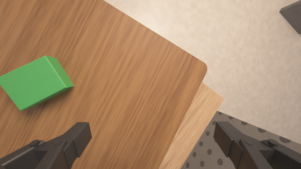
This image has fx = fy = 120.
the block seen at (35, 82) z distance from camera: 0.17 meters
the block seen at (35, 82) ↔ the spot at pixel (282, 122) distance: 2.13 meters
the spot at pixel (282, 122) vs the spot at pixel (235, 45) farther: the spot at pixel (282, 122)
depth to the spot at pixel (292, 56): 1.31 meters
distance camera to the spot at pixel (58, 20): 0.19 meters
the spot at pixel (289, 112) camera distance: 1.37 meters
